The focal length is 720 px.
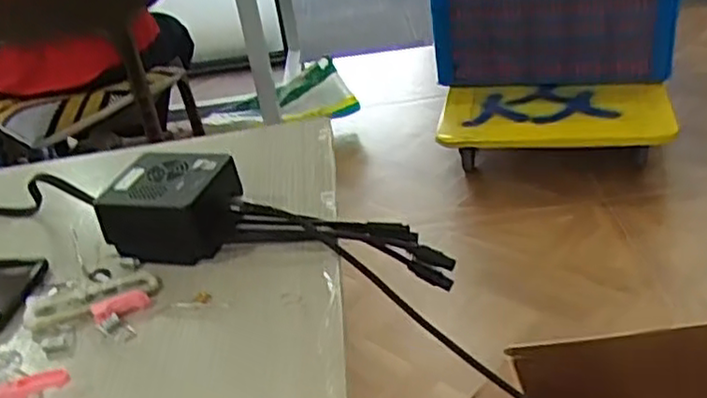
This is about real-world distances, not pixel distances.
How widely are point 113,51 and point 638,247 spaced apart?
1242 millimetres

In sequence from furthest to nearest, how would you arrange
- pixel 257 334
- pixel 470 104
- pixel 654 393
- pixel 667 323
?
pixel 470 104
pixel 667 323
pixel 654 393
pixel 257 334

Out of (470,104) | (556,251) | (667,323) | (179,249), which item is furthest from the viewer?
(470,104)

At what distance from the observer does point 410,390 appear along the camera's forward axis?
1426mm

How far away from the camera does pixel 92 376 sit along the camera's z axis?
414 millimetres

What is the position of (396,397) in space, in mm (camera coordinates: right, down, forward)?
(87, 396, 1427)

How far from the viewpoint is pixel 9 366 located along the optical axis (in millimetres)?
409

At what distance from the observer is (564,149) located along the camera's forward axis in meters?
1.789

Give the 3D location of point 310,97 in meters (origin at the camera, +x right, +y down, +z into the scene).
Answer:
(-0.133, -0.318, 2.244)

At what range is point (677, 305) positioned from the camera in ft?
4.729

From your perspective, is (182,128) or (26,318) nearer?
(26,318)

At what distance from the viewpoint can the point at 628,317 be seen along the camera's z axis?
143.6cm

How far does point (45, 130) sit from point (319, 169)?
111.0cm

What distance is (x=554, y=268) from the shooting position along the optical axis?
1592 millimetres

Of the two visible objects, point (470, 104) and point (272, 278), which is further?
point (470, 104)

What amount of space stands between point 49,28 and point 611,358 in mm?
1273

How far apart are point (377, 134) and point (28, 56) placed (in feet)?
3.517

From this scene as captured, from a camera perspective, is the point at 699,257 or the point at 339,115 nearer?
the point at 699,257

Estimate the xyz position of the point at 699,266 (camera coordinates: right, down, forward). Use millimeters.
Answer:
(731, 143, 1510)

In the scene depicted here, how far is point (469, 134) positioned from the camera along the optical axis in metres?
1.881

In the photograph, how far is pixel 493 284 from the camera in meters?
1.572

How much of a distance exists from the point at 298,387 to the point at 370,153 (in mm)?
1871

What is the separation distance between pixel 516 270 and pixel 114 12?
1.063 meters
